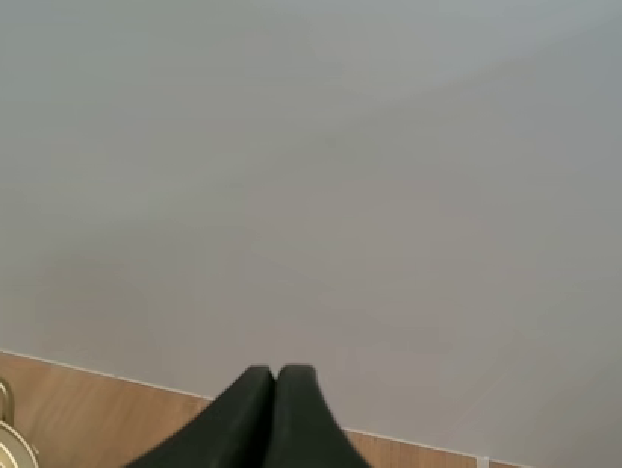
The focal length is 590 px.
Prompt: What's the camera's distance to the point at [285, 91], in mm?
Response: 363 mm

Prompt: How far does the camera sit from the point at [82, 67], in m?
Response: 0.378 m

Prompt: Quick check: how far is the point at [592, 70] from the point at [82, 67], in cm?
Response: 31.0 cm

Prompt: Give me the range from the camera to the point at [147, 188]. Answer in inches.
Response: 16.7 in

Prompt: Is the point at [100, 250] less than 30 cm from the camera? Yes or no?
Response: No

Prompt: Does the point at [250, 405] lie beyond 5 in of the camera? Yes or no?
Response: No

